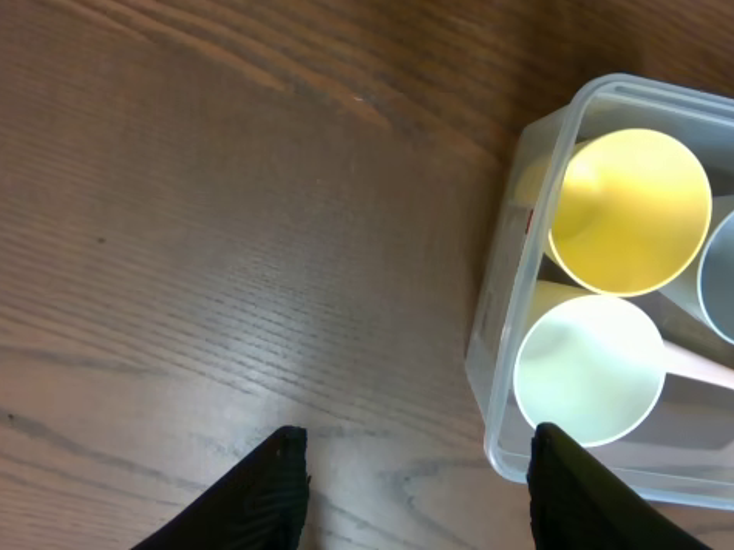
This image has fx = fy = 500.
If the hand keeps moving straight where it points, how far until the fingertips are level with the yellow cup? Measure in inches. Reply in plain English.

Approximately 7 inches.

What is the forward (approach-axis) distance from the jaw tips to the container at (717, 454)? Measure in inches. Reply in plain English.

Approximately 8 inches.

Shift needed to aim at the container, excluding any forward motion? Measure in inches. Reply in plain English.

Shift 9 inches to the right and 8 inches down.

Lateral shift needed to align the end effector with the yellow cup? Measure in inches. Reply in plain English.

Roughly 5 inches to the right for the yellow cup.

